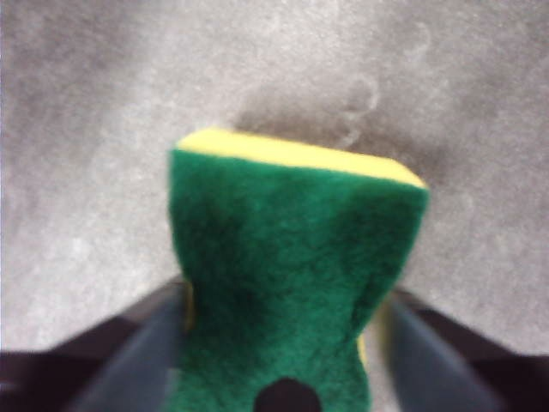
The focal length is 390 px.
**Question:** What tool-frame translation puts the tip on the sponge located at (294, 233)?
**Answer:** right 0.4 cm, up 2.8 cm, back 2.2 cm

